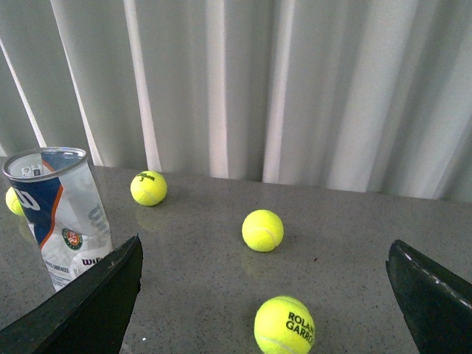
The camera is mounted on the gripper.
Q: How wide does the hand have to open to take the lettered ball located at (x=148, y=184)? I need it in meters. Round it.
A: 0.07 meters.
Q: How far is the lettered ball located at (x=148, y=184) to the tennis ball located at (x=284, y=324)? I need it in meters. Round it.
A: 0.36 meters.
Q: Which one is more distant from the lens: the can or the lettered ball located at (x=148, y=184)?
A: The lettered ball.
